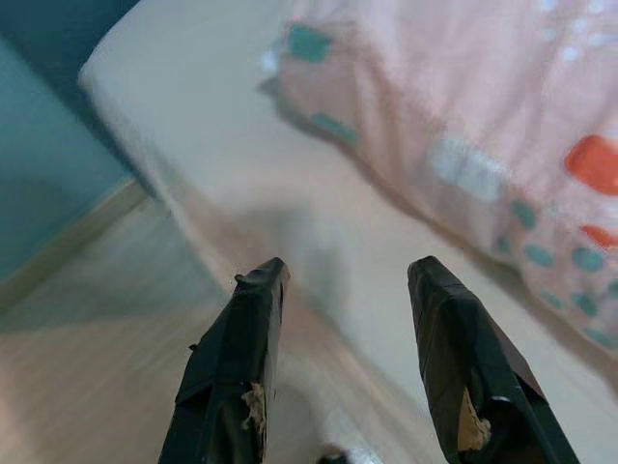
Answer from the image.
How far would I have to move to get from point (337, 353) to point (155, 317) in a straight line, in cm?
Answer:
67.6
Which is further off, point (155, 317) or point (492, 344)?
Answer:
point (155, 317)
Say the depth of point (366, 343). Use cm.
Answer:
24.6
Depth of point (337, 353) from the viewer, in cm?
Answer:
24.8
